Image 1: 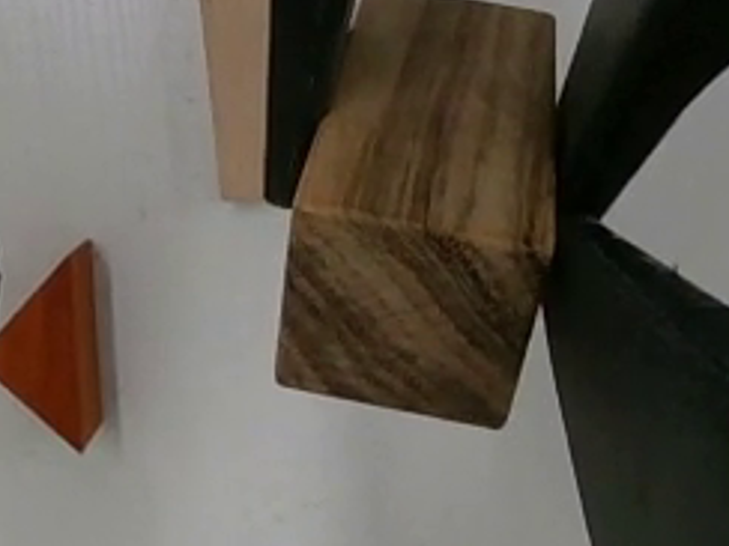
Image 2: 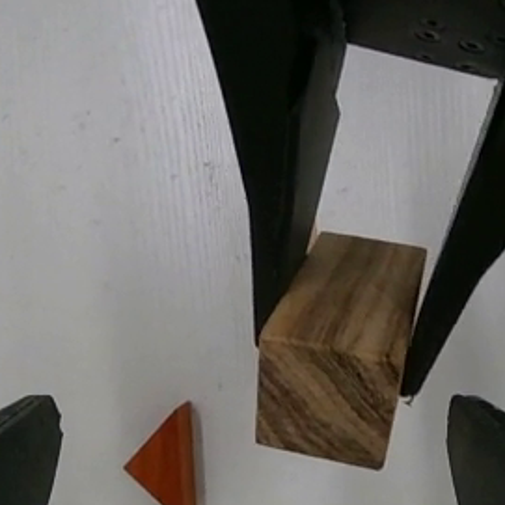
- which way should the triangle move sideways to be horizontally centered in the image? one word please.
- Right.
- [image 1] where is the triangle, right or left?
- Left.
